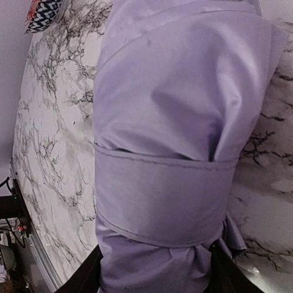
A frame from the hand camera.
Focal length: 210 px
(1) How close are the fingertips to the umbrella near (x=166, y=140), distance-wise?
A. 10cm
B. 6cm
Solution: B
